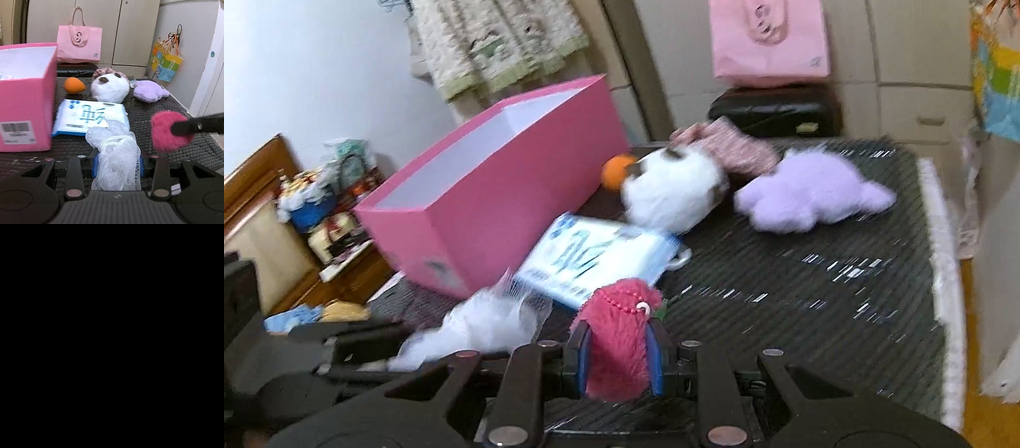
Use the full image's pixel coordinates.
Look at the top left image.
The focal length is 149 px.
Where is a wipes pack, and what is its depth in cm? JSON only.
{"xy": [91, 117], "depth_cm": 24.9}
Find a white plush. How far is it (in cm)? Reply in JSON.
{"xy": [110, 88], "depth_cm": 29.4}
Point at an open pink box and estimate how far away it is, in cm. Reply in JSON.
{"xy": [5, 104], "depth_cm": 13.4}
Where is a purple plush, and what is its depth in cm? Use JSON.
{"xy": [150, 91], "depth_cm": 35.3}
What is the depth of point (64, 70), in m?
0.898
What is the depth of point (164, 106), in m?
0.362
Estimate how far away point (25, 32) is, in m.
0.844
